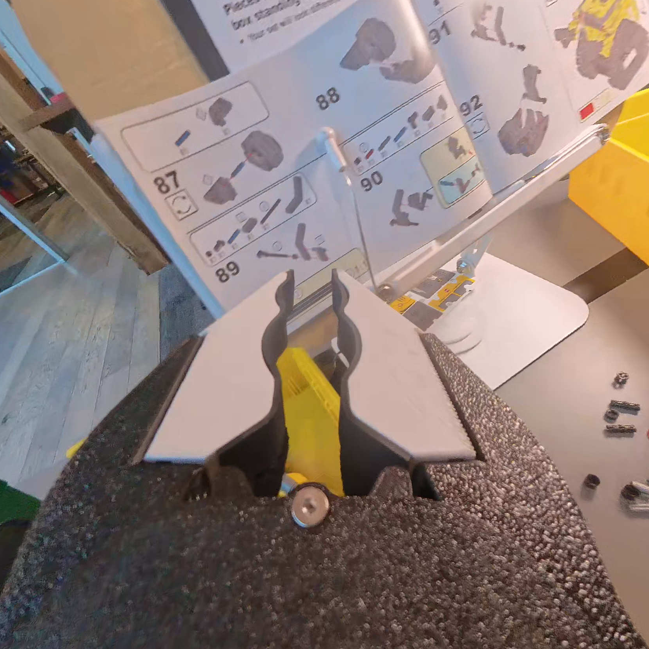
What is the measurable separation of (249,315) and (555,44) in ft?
0.84

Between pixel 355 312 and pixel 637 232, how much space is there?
1.223 ft

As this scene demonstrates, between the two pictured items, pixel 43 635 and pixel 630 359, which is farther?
pixel 630 359

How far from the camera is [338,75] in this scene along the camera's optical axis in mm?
158

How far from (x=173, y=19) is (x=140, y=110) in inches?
1.88

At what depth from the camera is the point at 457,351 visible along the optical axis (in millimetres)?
319

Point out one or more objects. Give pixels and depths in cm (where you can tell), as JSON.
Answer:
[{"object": "springy wire page clip", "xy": [337, 154]}, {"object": "white metal stand", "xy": [513, 321], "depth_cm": 32.4}, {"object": "open instruction booklet", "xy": [309, 158], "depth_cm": 16.7}]

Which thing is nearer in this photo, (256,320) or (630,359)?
(256,320)

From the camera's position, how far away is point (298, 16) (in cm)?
15.2

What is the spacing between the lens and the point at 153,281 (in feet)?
7.13

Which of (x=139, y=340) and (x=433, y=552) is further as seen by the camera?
(x=139, y=340)

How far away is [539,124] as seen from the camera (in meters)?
0.20

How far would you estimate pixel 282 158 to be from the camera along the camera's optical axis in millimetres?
164

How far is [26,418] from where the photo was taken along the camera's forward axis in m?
1.63

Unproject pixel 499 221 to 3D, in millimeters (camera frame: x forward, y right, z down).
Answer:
(192, 107, -64)

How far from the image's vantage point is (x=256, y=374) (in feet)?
0.27

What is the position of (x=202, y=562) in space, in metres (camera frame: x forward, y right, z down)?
(0.048, -0.018, 0.034)

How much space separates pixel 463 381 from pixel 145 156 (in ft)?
0.52
